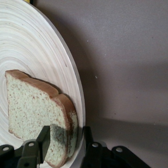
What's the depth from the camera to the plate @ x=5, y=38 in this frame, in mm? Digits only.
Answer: 212
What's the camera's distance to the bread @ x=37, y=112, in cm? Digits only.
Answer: 17.2
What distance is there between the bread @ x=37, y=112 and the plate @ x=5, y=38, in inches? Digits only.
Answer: 5.3
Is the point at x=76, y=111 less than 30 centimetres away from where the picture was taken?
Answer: Yes.
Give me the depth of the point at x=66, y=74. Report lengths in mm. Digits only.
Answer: 163
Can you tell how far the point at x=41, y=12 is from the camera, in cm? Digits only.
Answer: 15.6
